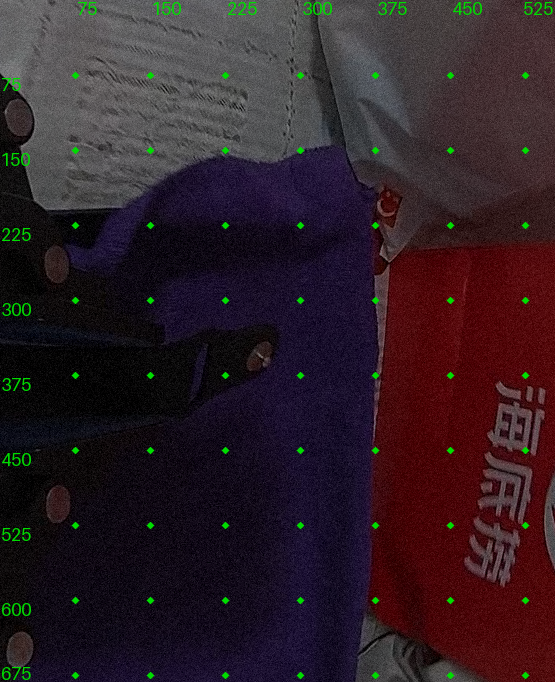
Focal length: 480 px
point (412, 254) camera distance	26 cm
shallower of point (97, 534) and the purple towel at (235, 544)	Point (97, 534)
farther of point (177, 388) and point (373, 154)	Point (373, 154)
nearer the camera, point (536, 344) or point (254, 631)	Point (536, 344)
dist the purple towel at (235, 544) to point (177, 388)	13 cm
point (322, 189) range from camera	19 cm
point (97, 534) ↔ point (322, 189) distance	17 cm
